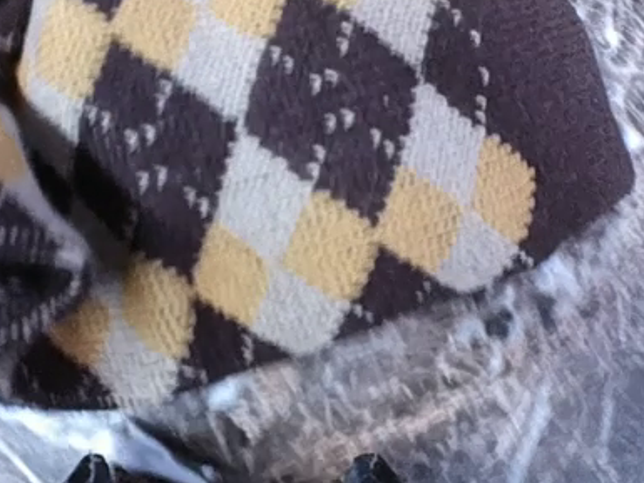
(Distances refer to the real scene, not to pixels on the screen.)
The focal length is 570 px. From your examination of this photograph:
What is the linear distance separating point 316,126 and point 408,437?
0.183 ft

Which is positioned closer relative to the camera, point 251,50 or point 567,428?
point 251,50

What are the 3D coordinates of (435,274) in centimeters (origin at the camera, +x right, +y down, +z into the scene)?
(1.7, 0.5, 8.4)

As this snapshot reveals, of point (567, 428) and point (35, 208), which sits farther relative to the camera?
point (567, 428)

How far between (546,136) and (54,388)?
8.6 centimetres

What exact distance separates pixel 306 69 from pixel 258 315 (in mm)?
36

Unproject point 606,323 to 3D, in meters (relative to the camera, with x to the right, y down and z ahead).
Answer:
(0.056, 0.015, 0.102)

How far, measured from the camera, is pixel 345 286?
0.269 ft

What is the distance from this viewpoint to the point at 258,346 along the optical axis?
3.35 inches

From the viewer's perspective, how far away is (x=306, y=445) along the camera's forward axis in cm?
9.5

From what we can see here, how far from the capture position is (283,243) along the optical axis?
3.15 inches

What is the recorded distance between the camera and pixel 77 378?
0.078 meters

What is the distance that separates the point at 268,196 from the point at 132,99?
0.078 feet

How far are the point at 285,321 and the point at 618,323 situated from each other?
0.066 meters

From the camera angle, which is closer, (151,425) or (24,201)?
(24,201)

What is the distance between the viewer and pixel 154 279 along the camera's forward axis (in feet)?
0.260

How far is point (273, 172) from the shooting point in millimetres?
79

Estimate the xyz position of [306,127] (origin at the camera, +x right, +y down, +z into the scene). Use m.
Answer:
(-0.002, -0.016, 0.079)

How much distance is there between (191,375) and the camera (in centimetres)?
8.4

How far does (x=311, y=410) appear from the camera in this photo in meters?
0.095

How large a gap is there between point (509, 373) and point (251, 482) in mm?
50
